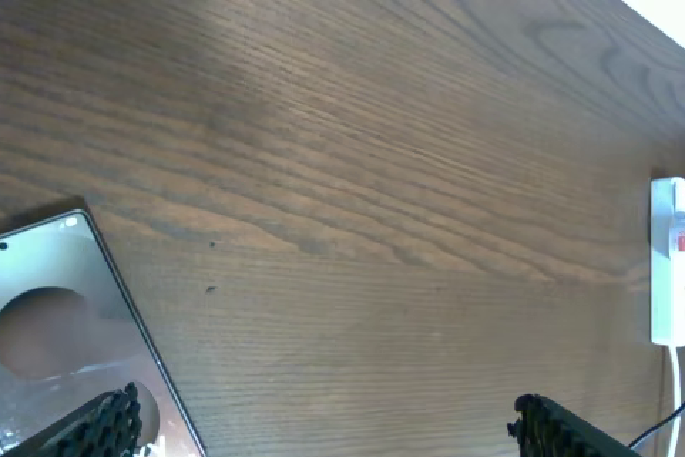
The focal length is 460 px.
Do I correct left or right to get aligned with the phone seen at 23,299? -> Confirmed: left.
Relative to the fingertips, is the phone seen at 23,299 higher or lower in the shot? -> The phone seen at 23,299 is higher in the shot.
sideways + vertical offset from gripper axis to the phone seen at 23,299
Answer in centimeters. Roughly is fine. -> It's 15 centimeters left and 4 centimeters down in the gripper's frame.
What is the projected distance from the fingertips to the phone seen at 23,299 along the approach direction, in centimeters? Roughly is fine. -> That'd be 11 centimeters.
